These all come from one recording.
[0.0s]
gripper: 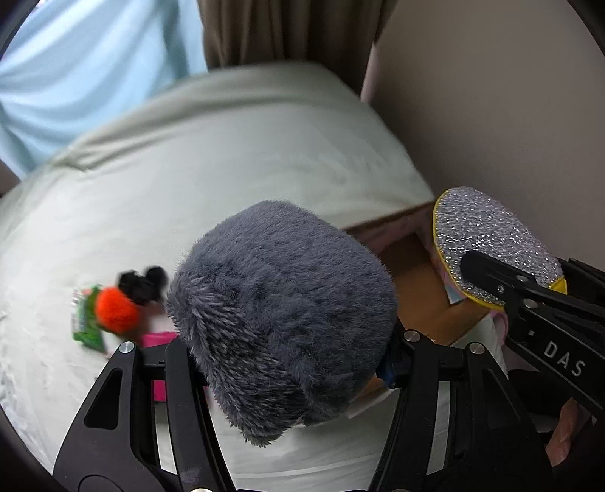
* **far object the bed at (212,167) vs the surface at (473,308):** the bed at (212,167)
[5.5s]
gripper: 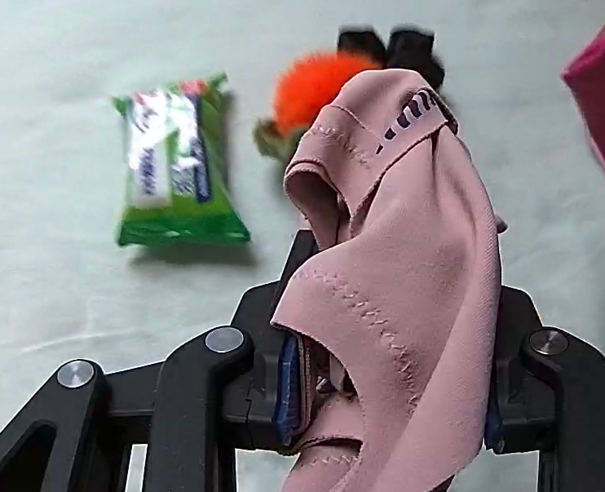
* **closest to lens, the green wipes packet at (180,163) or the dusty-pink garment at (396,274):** the dusty-pink garment
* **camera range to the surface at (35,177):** 27.8 cm
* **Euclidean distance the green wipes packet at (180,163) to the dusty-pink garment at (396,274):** 19.1 cm
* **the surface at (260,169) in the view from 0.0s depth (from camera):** 37.6 cm
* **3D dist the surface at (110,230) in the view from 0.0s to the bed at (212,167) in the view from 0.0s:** 21.9 cm
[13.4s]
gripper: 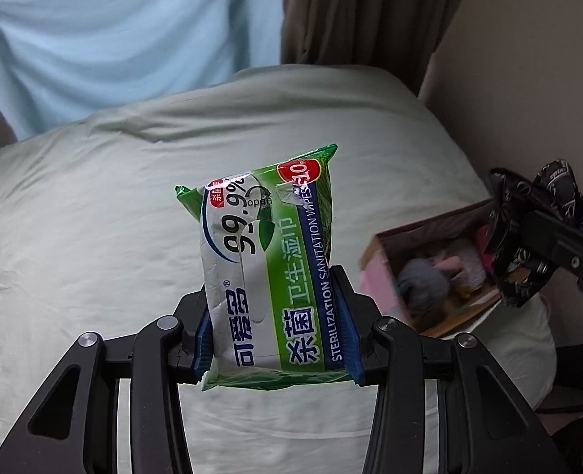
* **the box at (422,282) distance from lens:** 35.8 cm
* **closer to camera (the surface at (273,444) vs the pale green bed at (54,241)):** the surface at (273,444)
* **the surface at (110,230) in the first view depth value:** 30.6 cm
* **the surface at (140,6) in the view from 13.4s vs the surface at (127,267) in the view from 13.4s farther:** the surface at (140,6) in the view from 13.4s
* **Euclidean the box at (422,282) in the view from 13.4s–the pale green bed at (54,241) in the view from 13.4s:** 67.9 cm
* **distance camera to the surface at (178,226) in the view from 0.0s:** 32.1 cm
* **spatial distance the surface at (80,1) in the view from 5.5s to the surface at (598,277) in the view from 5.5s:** 39.8 cm
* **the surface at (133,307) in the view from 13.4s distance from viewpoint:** 38.6 cm
